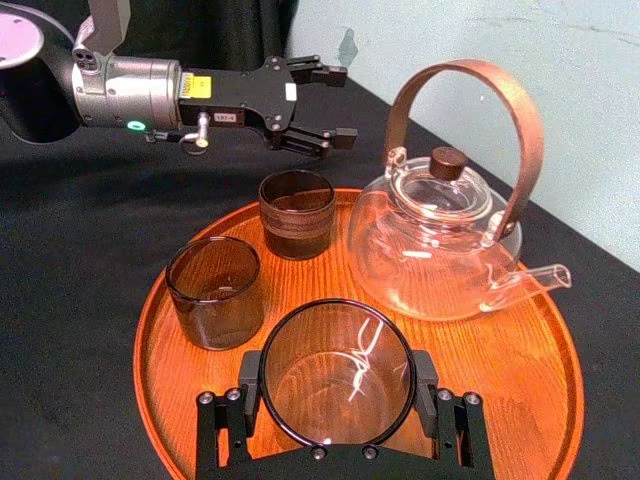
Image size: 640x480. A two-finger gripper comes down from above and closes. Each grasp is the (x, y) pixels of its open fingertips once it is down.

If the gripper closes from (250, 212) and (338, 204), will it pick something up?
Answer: Yes

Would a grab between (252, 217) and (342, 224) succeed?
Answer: Yes

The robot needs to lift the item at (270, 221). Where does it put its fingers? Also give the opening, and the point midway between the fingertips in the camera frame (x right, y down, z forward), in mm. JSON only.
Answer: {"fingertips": [[250, 217], [344, 215]], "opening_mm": 90, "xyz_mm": [-24, -29, 380]}

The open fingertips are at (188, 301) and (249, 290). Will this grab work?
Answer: No

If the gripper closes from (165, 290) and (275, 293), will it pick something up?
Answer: Yes

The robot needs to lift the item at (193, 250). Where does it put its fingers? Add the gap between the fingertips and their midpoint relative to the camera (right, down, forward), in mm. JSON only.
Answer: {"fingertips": [[159, 308], [275, 281]], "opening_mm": 89, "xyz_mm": [-79, 37, 302]}

